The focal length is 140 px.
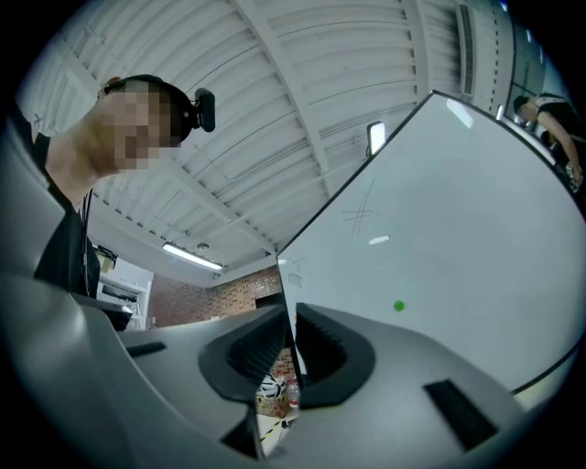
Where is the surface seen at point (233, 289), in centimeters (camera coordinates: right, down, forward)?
(-138.7, 135.2, 299.7)

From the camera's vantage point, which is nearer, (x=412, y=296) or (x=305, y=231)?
(x=412, y=296)

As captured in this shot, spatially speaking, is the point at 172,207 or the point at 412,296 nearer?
the point at 412,296

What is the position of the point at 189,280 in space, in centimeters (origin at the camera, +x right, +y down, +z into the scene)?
(-267.6, 125.2, 302.3)

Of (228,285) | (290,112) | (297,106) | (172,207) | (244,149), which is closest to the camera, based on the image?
(297,106)

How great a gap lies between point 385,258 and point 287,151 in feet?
5.165

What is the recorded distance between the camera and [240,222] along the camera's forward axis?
7.087 ft

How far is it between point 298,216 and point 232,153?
1.516 metres

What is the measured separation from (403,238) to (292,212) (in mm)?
2109

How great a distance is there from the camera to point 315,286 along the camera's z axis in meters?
0.598

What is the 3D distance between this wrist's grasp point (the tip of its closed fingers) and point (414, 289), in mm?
398

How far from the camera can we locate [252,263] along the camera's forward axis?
10.309 ft

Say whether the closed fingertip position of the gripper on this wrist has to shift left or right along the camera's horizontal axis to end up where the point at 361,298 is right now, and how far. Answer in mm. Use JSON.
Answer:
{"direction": "right", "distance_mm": 239}

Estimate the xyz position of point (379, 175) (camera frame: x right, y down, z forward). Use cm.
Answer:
(31.4, -20.8, 43.2)

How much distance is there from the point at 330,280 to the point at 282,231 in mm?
2254

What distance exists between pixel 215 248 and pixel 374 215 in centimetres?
300.4

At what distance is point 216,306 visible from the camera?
117.95 inches

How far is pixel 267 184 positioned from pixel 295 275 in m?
1.443

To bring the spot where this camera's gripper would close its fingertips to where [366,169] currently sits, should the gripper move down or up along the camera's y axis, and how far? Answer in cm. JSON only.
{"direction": "up", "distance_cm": 30.4}

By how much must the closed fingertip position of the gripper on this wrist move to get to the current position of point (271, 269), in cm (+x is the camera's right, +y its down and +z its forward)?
(-43.8, 72.5, 273.1)

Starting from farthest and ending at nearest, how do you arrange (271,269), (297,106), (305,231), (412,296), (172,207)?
(271,269), (172,207), (297,106), (305,231), (412,296)

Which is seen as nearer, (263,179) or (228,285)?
(263,179)

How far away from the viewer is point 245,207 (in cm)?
205.2

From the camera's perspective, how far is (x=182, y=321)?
3.253 metres

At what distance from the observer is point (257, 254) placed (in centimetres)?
318.4

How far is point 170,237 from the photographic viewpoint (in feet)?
6.916

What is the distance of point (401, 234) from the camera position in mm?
350
